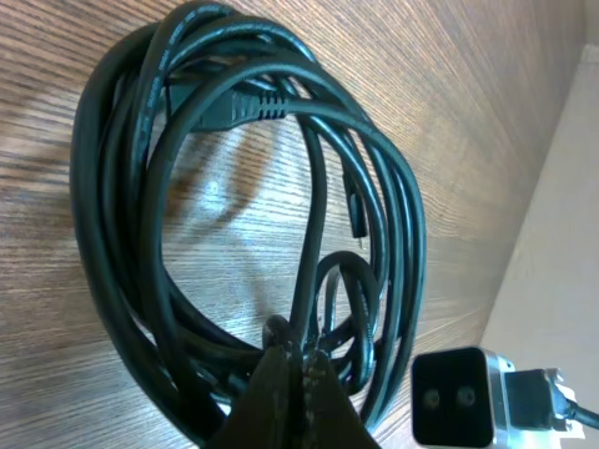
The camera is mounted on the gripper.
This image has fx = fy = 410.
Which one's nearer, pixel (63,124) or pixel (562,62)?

pixel (63,124)

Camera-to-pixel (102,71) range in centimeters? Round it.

9 cm

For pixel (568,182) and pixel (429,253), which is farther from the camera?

pixel (568,182)

